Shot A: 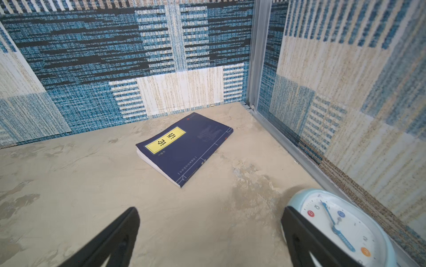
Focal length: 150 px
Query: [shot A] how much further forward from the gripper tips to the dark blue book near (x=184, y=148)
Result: roughly 22.2 centimeters
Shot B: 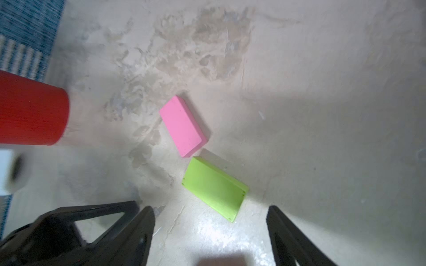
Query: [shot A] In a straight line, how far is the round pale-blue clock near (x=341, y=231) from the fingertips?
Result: roughly 17.7 centimeters
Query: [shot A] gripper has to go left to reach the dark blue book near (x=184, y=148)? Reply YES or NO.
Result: YES
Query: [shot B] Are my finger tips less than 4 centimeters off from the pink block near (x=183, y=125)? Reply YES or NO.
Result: NO
